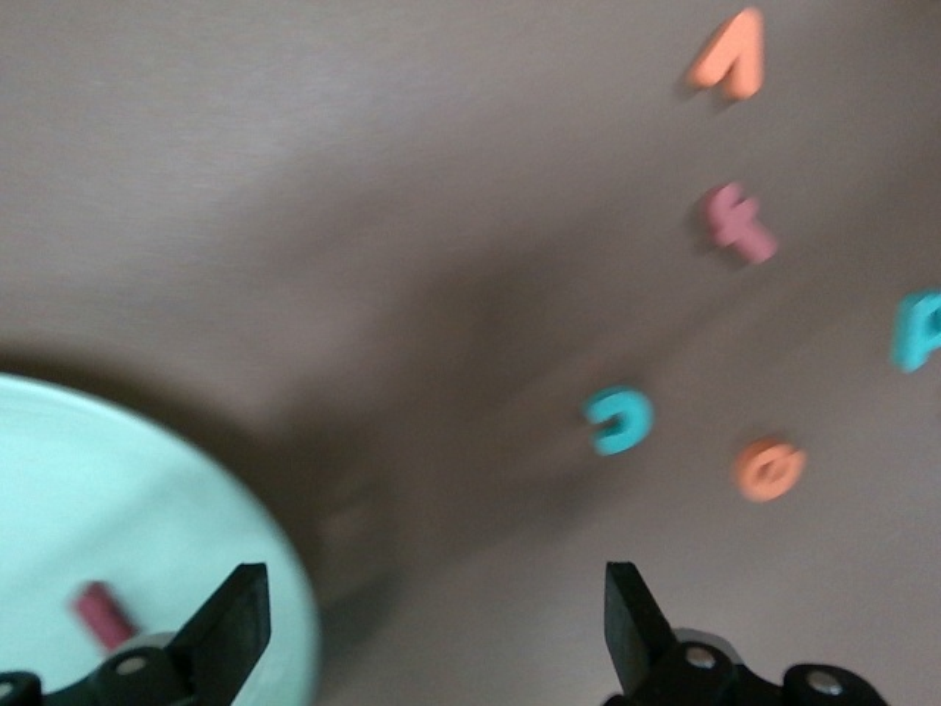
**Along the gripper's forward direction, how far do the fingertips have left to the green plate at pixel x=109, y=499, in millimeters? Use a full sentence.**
The forward distance from the fingertips along the gripper's pointing direction to the green plate at pixel x=109, y=499 is 16 mm.

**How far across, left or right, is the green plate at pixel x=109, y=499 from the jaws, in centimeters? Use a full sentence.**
The left/right gap between the gripper fingers and the green plate at pixel x=109, y=499 measures 10.5 cm left.

